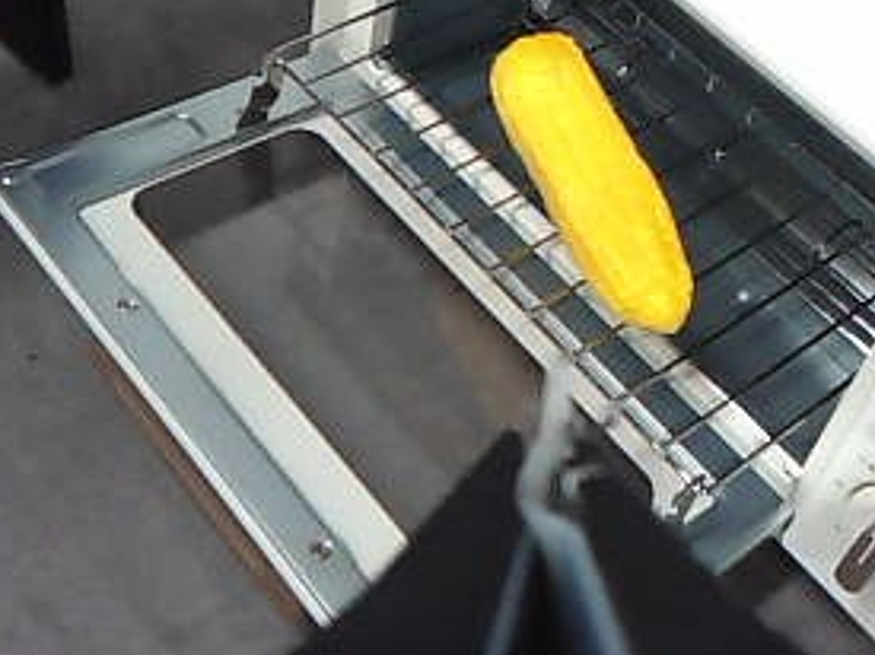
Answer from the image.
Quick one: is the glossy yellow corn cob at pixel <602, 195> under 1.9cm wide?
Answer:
no
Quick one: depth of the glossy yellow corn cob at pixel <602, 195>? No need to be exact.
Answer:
roughly 51cm
